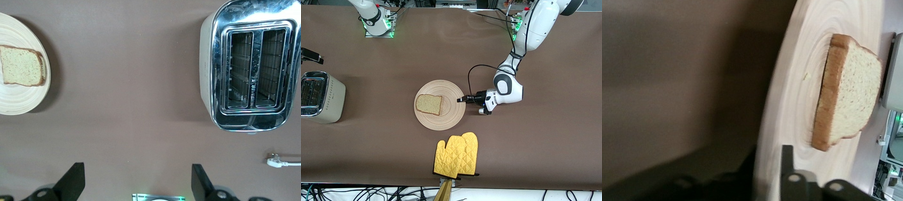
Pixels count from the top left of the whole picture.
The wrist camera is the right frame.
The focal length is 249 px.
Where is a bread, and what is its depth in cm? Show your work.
Pixel: (849, 88)
Edges: (839, 139), (858, 44)
Size in the image = √((858 - 839)² + (139 - 44)²) = 97 px
Physical size ≈ 9.3 cm
Distance from the camera = focal length × physical size / size in the image = 249 × 9.3 / 97 = 23.9 cm
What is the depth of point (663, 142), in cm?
12.2
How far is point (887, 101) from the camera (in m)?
0.814
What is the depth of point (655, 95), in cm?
11.3
